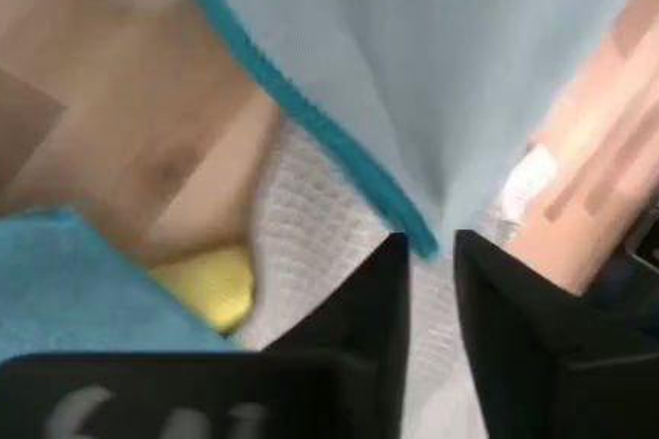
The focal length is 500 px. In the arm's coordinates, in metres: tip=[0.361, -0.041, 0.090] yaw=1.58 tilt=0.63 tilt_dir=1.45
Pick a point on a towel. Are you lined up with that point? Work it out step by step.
Towel: pixel (25, 287)
Where the gripper would land if lowered vertically: (254, 129)
Offset right in the picture ≈ -0.077 m
Offset up in the picture ≈ -0.018 m
Picture right, in the arm's axes = (cos(yaw), sin(yaw)) = (cos(1.58), sin(1.58)) = (-0.009, 1.000)
Picture up, in the arm's axes = (-sin(yaw), cos(yaw)) = (-1.000, -0.009)
Move = offset right · picture right + offset up · picture up = -0.077 · (-0.009, 1.000) + (-0.018) · (-1.000, -0.009) = (0.019, -0.077) m
Target = tip + move = (0.361, -0.041) + (0.019, -0.077) = (0.380, -0.118) m
Distance to move = √(0.019² + (-0.077)²) = 0.079 m
Lined up (within 0.02 m)? 0.079 ≥ 0.02, so no
